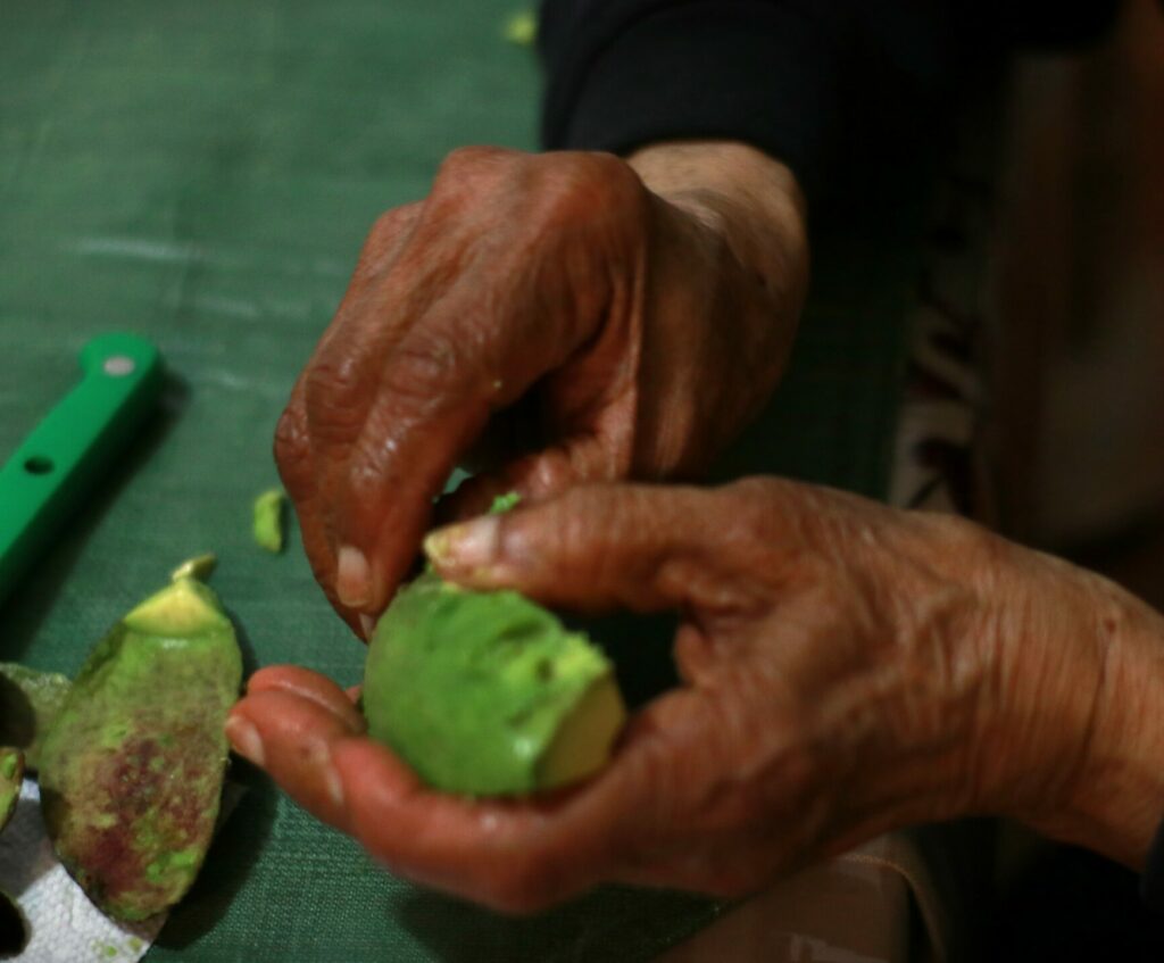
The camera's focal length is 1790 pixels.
> How far does the avocado scrap on table at (144, 752) lie from the point of view of this shot? Tell me briefly.
Roughly 44.1 cm from the viewpoint.
> how far away is the spot at (490, 160) from the camera in this shot
Tell me briefly.
The depth is 43.3 cm.
> What depth would a depth sensor at the camera report for the spot at (275, 597)? Tell me briefly.
Somewhere near 50.0 cm.
> What's the depth to the spot at (1036, 642)? Tell me briefly.
Depth: 39.3 cm.
> Distance of the spot at (696, 370) from the lens? Tell me briefly.
Somewhere near 43.7 cm.
> dist the spot at (696, 370) to the avocado scrap on table at (144, 752)? Tell me briefly.
About 16.5 cm.
